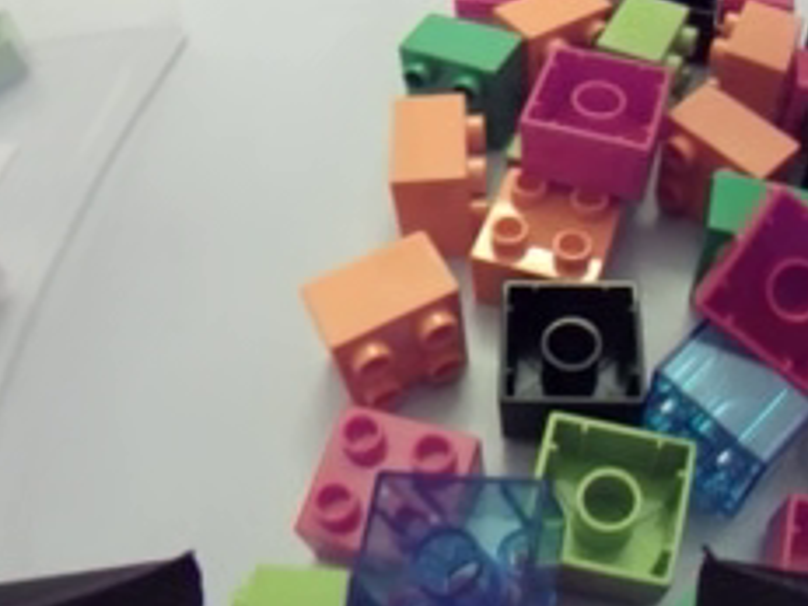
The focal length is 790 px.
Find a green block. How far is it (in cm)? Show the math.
Location: (613, 467)
Edge pixels: (594, 589), (622, 424)
Size in the image = √((622 − 594)² + (589 − 424)²) = 167 px
Physical size ≈ 3.4 cm
Depth = focal length × physical size ÷ size in the image = 790 × 3.4 ÷ 167 = 16.1 cm
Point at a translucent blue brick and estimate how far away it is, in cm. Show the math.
Location: (452, 593)
Edge pixels: (359, 553), (554, 578)
Size in the image = √((554 − 359)² + (578 − 553)²) = 197 px
Physical size ≈ 3.5 cm
Depth = focal length × physical size ÷ size in the image = 790 × 3.5 ÷ 197 = 14.0 cm
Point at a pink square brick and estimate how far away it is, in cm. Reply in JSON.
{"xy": [795, 288], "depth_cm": 15.4}
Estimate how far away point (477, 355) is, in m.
0.198
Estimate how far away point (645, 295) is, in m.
0.203
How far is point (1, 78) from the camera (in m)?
0.179
